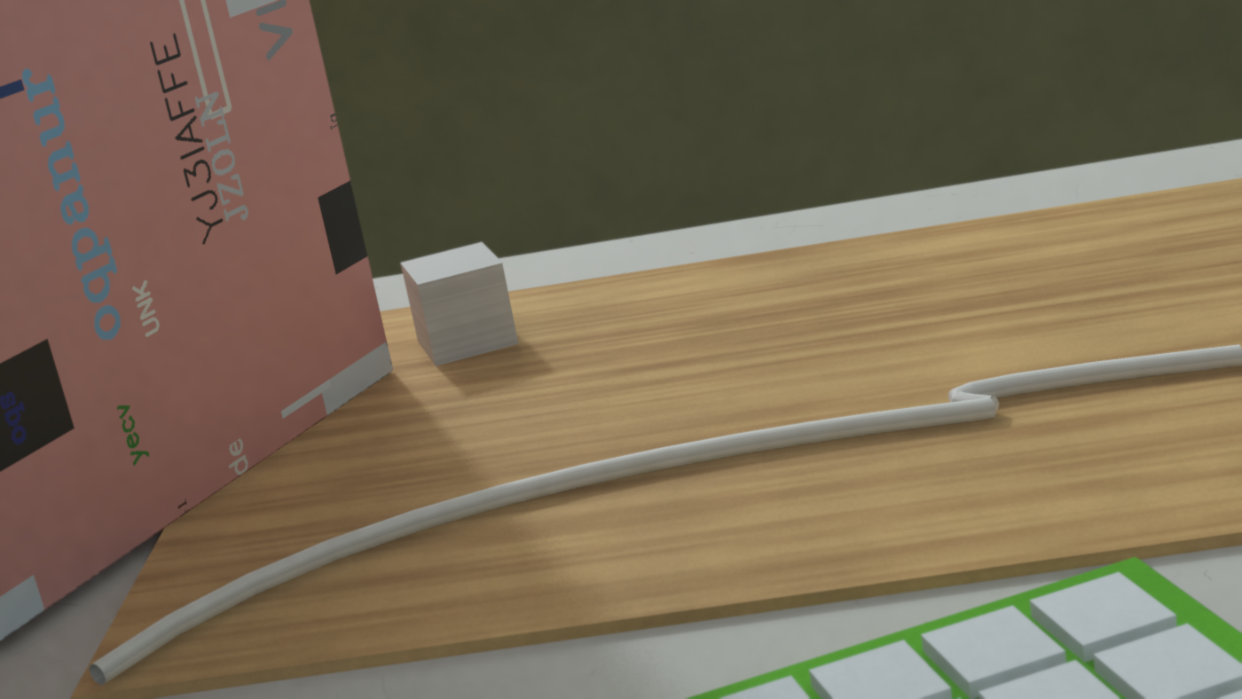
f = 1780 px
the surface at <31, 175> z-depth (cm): 36
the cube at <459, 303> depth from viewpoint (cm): 47
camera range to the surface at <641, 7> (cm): 88
